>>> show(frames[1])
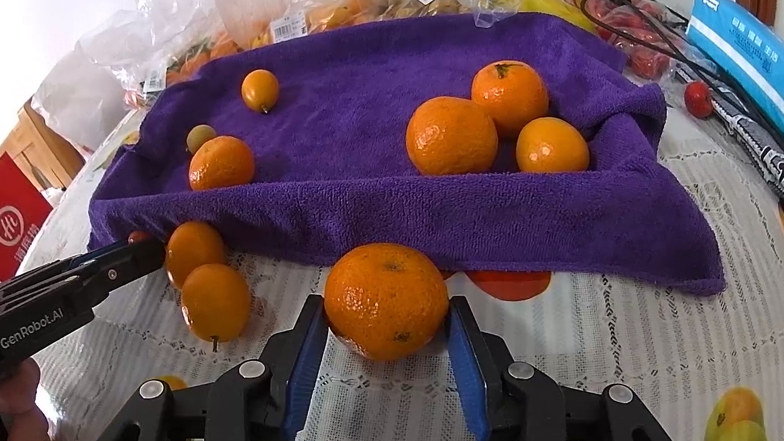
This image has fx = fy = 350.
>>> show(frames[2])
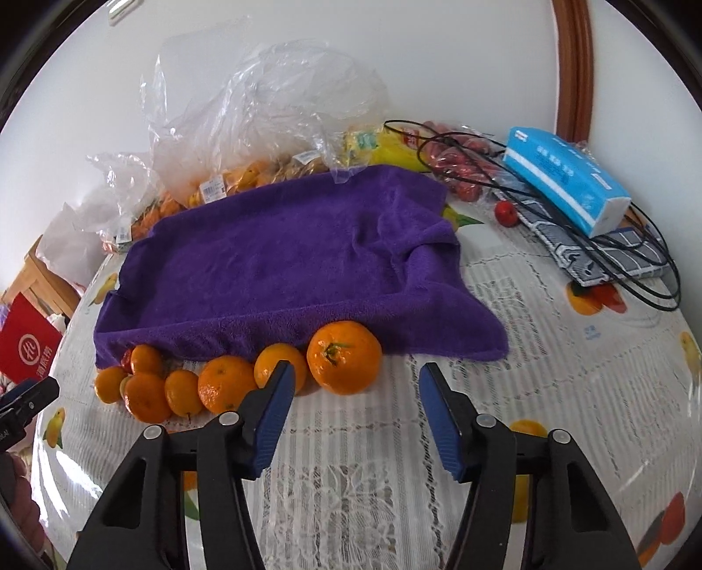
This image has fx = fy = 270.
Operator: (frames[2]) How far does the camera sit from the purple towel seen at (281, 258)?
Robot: The distance between the lens and the purple towel seen at (281, 258) is 0.252 m.
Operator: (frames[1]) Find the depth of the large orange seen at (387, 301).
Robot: By my estimate, the large orange seen at (387, 301) is 0.100 m from the camera.
